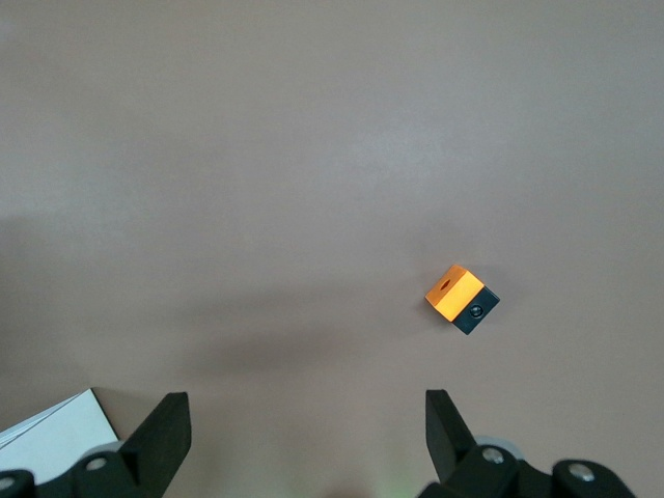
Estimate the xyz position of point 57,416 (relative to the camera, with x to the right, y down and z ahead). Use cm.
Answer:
(-40.8, 24.4, 58.5)

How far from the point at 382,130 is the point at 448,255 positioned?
22.3cm

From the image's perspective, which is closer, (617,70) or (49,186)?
(617,70)

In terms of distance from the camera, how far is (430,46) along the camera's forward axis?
0.605 metres

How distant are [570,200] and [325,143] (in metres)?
0.393

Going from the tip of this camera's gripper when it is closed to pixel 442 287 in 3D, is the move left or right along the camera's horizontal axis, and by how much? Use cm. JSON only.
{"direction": "right", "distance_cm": 17.5}

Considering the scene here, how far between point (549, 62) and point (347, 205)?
1.227 ft

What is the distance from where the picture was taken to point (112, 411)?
27.07 inches

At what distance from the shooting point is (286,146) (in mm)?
629

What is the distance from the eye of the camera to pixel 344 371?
0.667 metres

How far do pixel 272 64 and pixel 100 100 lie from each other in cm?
28.1

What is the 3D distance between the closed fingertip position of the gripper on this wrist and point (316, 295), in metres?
0.491

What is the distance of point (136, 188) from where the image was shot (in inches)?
25.40

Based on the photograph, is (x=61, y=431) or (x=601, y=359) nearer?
(x=61, y=431)

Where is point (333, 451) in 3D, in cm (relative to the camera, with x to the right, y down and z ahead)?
(-0.2, 34.5, 68.4)

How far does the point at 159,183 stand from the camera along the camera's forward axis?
25.31 inches

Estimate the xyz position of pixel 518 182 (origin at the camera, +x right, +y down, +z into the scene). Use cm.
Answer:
(28.6, -10.7, 62.3)

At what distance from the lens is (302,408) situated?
677mm

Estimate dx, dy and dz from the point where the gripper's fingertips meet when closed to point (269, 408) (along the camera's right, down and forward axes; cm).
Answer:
(-10.0, 20.8, 51.5)

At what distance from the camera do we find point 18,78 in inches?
24.87

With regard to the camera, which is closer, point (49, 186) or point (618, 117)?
point (618, 117)

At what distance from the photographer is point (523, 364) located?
25.79 inches

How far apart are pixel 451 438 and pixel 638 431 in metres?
0.757

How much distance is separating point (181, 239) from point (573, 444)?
2.415 feet

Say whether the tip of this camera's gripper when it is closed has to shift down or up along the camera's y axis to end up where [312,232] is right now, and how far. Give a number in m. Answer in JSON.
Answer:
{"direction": "up", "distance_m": 0.088}
